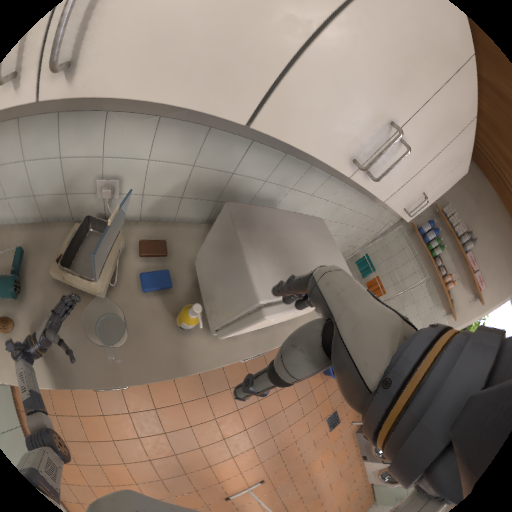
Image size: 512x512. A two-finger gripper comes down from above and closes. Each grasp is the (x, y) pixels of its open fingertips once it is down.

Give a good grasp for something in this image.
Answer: [[184, 311], [204, 313]]

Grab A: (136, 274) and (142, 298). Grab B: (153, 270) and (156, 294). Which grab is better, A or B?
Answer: B

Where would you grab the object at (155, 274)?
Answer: [[155, 270], [158, 293]]

